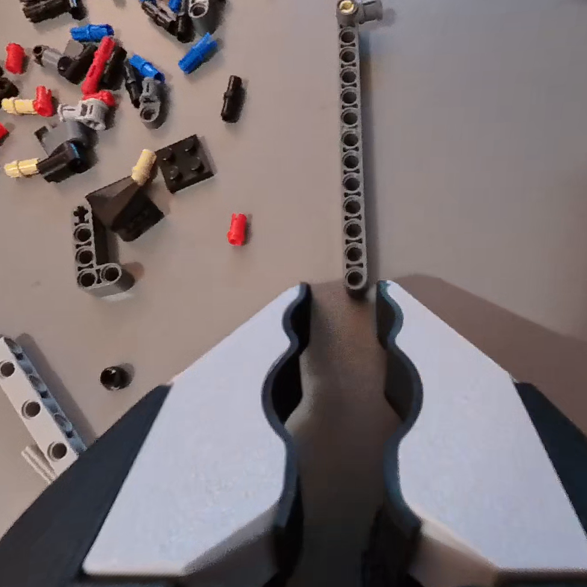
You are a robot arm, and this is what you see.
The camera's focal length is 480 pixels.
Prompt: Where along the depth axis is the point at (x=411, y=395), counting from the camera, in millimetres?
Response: The depth is 93 millimetres.

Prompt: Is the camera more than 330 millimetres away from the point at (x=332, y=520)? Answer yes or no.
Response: No.

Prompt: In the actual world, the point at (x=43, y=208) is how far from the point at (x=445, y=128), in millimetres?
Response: roughly 144 millimetres

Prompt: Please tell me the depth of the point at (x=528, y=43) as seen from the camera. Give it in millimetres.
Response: Its depth is about 171 millimetres.

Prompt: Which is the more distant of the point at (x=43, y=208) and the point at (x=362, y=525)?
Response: The point at (x=43, y=208) is more distant.

